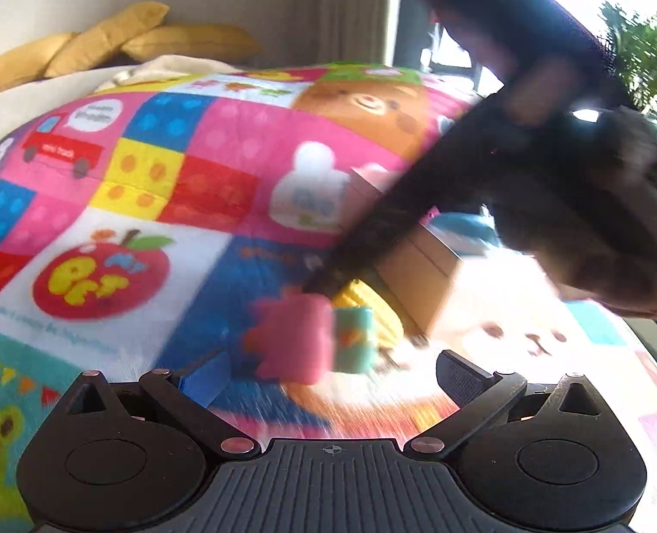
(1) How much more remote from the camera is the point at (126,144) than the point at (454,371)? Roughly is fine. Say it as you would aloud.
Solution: twenty centimetres
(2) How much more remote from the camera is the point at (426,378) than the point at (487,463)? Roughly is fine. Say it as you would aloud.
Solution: fourteen centimetres
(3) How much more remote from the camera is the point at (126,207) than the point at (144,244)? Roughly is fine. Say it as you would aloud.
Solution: four centimetres
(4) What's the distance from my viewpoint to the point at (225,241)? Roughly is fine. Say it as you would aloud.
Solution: thirty centimetres
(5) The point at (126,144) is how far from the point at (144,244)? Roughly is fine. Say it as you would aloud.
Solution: fifteen centimetres
